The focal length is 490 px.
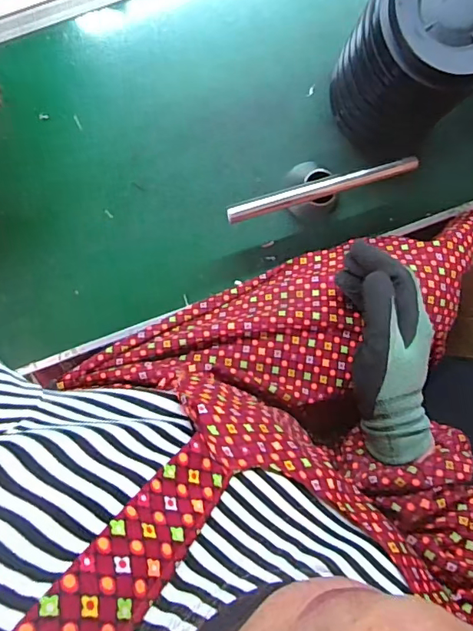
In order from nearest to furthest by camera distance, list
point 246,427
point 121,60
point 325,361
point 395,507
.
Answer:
point 246,427 < point 395,507 < point 325,361 < point 121,60

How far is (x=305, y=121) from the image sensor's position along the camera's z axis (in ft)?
1.795

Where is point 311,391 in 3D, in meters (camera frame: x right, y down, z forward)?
(0.072, 0.073, 0.473)

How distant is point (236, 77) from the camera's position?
1.757 ft

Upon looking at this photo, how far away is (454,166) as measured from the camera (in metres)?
0.573

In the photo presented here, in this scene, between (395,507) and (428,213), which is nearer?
(395,507)

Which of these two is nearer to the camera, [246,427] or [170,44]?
[246,427]

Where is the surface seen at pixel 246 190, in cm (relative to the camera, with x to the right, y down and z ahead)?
(1.2, -13.9, 54.8)

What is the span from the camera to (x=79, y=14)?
1.698 ft

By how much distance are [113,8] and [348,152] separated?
0.295 meters

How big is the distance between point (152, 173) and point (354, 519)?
0.400 m

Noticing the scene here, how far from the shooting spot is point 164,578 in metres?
0.213

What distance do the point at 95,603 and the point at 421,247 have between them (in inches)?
17.29

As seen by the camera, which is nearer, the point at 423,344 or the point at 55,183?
the point at 423,344

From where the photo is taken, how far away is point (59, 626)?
17.2 centimetres

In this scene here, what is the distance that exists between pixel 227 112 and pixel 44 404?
0.392m

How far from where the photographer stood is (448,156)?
57.0cm

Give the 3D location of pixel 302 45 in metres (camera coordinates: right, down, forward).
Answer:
(0.073, -0.295, 0.538)

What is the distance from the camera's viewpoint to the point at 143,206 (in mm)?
544

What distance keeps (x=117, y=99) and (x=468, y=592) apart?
22.18 inches

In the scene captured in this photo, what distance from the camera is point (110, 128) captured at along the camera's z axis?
53.3 cm

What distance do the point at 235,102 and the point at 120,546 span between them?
471mm

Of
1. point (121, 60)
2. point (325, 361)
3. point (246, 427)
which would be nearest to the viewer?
point (246, 427)
